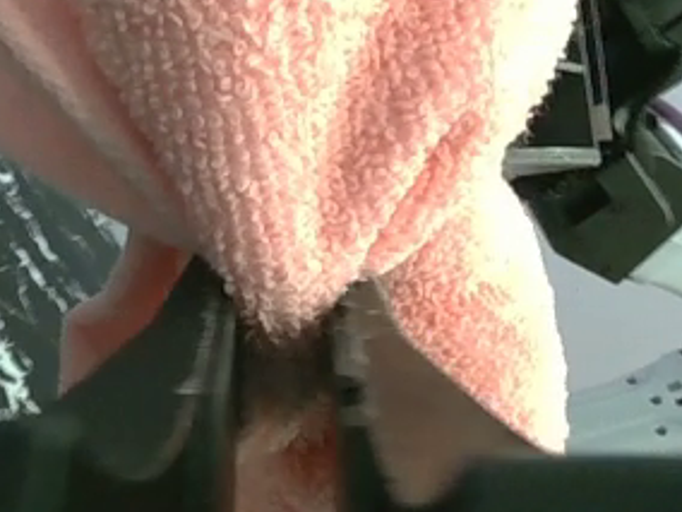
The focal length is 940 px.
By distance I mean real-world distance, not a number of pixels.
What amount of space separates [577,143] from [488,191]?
0.334 feet

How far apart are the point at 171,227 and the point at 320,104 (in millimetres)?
25

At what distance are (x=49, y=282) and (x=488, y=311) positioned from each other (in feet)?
1.710

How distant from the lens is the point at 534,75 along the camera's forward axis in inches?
4.93

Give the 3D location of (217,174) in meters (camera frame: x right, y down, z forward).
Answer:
(-0.015, -0.010, 0.111)

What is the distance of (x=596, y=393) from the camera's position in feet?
1.794

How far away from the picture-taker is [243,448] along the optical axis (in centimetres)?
13.7

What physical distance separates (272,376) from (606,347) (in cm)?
78.9

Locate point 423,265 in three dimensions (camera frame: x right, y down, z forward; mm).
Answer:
(12, 1, 136)

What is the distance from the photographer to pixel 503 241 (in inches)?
5.60

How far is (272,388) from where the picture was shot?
0.425ft

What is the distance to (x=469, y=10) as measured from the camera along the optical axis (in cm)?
11.6

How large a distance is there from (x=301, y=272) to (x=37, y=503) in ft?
0.259

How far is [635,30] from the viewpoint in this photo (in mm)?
316

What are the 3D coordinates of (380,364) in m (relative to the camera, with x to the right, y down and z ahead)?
(0.004, 0.011, 0.100)

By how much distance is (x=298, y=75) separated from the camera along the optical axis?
0.359ft

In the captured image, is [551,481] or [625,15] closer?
[551,481]

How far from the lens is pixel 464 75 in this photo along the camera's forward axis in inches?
4.63
